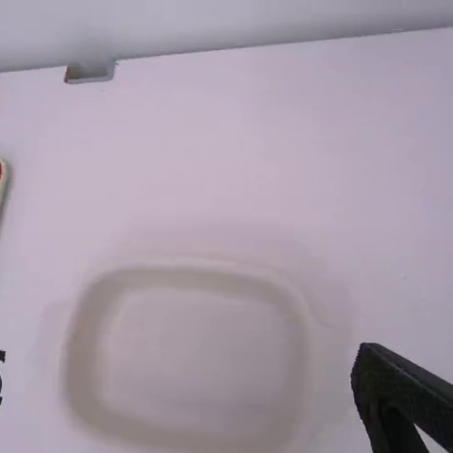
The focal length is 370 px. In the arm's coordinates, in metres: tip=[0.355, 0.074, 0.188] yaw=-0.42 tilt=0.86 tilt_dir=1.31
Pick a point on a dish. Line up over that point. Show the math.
Dish: at (194, 349)
Spot straight below the gripper: (233, 377)
Offset right in the picture ~ -0.031 m
Offset up in the picture ~ 0.022 m
Picture right, in the arm's axes = (cos(yaw), sin(yaw)) = (cos(-0.42), sin(-0.42)) = (0.913, -0.408)
Picture up, in the arm's axes = (-sin(yaw), cos(yaw)) = (0.408, 0.913)
Move = offset right * picture right + offset up * picture up = -0.031 * (0.913, -0.408) + 0.022 * (0.408, 0.913) = (-0.019, 0.033) m
New position = tip + move = (0.355, 0.074) + (-0.019, 0.033) = (0.336, 0.107) m
Distance to move = sqrt((-0.019)**2 + 0.033**2) = 0.038 m
Lined up before the move (within 0.02 m)? 0.038 >= 0.02, so no
